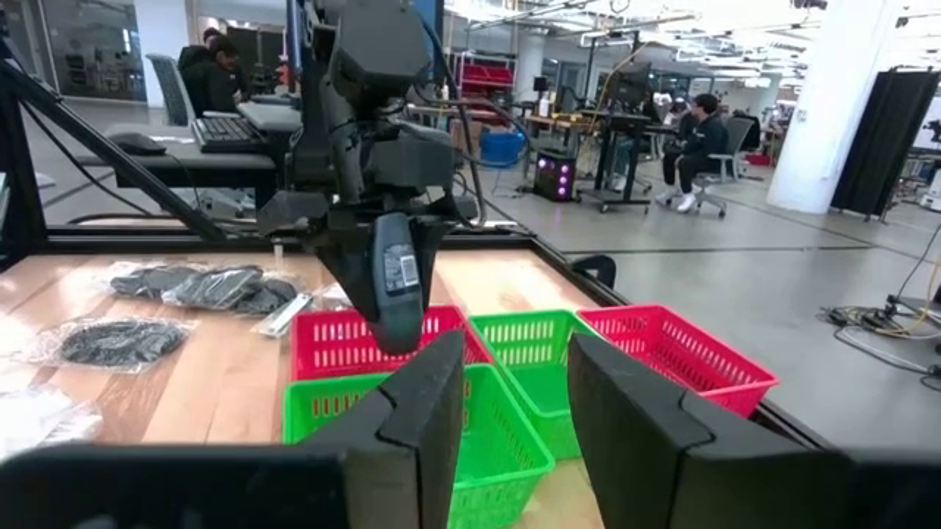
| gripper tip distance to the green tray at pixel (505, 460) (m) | 0.260 |
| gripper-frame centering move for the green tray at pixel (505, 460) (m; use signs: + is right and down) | [0.013, 0.193] |
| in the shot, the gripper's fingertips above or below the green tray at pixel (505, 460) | above |
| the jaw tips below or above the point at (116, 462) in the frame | above |
